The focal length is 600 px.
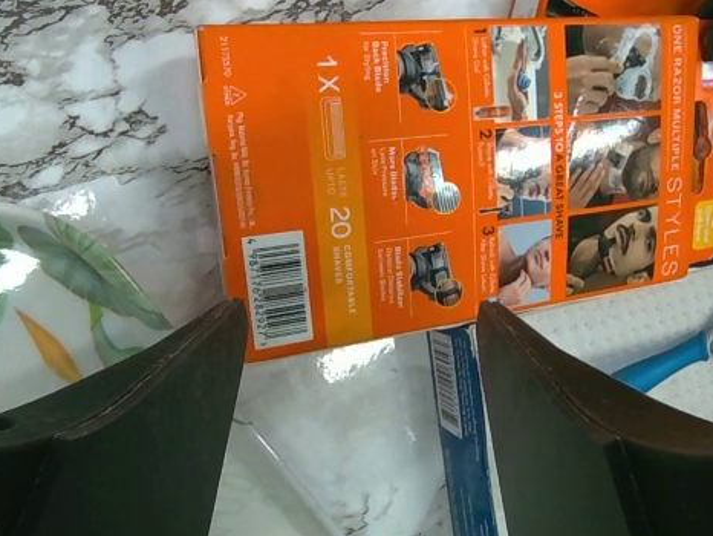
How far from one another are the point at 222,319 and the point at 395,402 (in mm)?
115

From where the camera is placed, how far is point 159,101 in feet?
0.64

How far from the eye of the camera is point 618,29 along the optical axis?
0.20m

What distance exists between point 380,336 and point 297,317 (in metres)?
0.03

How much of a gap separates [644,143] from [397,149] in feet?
0.31

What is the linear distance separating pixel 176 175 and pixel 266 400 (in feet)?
0.27

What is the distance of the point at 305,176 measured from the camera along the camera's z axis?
17.6 cm

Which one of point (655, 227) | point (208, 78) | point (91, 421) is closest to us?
point (91, 421)

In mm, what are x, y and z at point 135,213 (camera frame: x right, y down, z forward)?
(-70, -17, 194)

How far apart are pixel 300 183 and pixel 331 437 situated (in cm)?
9.8

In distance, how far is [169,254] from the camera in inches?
7.80

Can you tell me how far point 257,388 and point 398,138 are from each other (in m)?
0.10

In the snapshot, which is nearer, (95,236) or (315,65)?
(315,65)

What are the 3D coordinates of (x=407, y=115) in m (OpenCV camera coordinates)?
(0.016, -0.046, 0.180)

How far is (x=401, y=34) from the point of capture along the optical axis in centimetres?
17.5

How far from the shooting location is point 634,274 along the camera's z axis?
22.0 cm

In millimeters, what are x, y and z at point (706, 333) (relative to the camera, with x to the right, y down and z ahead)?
(144, 27, 241)

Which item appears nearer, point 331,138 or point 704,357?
point 331,138

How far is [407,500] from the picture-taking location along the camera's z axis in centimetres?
23.5

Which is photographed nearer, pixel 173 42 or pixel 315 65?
pixel 315 65

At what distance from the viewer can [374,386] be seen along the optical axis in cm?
22.7

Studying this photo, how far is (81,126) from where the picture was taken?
0.19m

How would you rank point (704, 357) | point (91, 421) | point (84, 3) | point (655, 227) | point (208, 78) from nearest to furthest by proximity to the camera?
1. point (91, 421)
2. point (208, 78)
3. point (84, 3)
4. point (655, 227)
5. point (704, 357)
